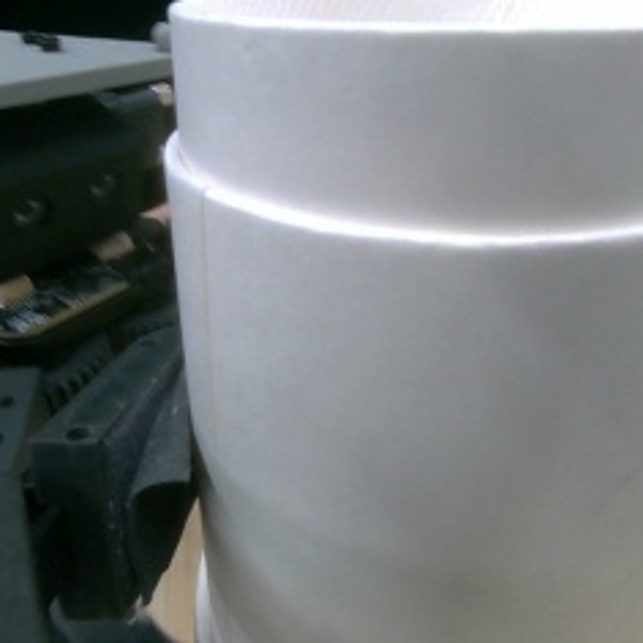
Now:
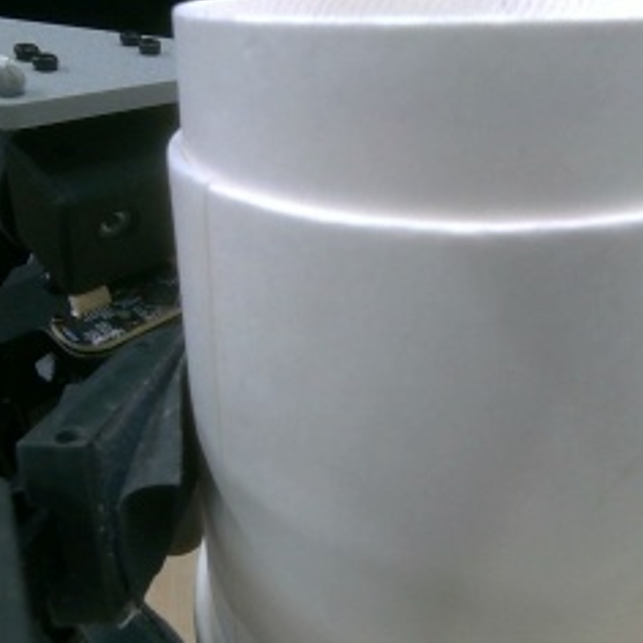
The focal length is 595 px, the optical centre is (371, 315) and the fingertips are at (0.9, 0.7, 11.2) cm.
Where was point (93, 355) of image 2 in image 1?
[21, 342]
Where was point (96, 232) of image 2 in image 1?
[11, 222]
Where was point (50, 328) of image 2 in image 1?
out of view
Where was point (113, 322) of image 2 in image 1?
[37, 310]
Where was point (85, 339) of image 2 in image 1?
[11, 327]
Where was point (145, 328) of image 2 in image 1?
[70, 314]
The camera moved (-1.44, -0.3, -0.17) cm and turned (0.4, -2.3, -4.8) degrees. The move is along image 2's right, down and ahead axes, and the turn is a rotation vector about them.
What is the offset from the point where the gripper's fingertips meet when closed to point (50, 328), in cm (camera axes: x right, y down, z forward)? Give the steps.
Same point in image 1: out of view, so can't triangulate
Depth by eye ≈ 13.0 cm
Right of the camera = (x − centre x) × depth ÷ focal length = (50 − 371) × 13.0 ÷ 595 = -7.0 cm
Down from the camera = (y − centre y) × depth ÷ focal length = (328 − 315) × 13.0 ÷ 595 = 0.3 cm
Offset = (right, down, depth) − fingertips = (-7.0, 0.3, 13.0) − (0.9, 0.7, 11.2) = (-7.9, -0.4, 1.8) cm
Would closing now pinch that exact spot? no
